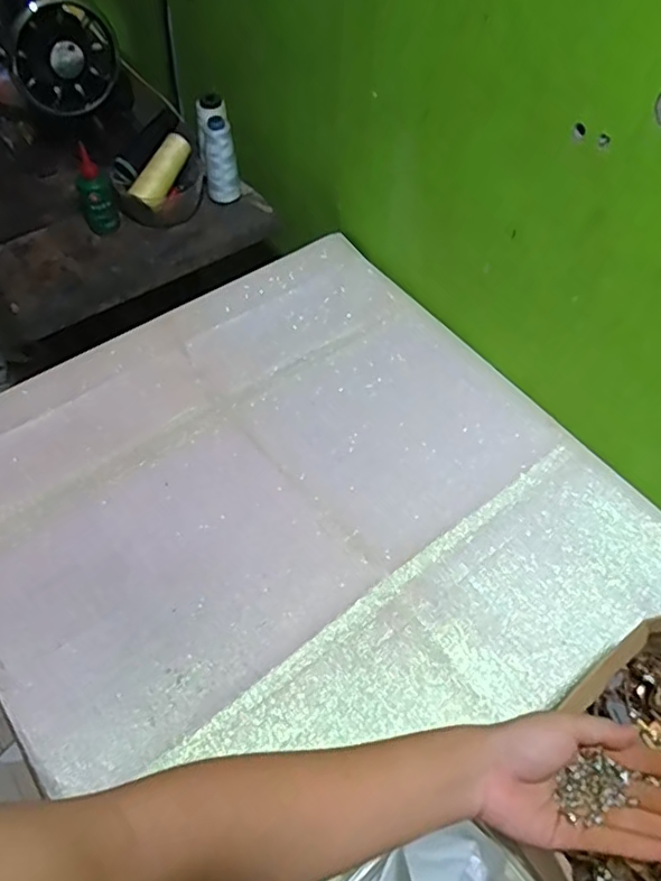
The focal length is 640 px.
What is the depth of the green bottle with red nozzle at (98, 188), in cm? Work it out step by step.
Endpoints: (81, 142), (106, 235)
Real span ≈ 12.4 cm
Span in the image = √((106 - 81)² + (235 - 142)²) = 96 px
Depth = focal length × real span / span in the image = 640 × 12.4 / 96 = 82.7 cm
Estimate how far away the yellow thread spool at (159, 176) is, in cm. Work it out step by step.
Endpoints: (185, 138), (140, 202)
Real span ≈ 10.6 cm
Span in the image = √((185 - 140)² + (202 - 138)²) = 78 px
Depth = focal length × real span / span in the image = 640 × 10.6 / 78 = 87.0 cm
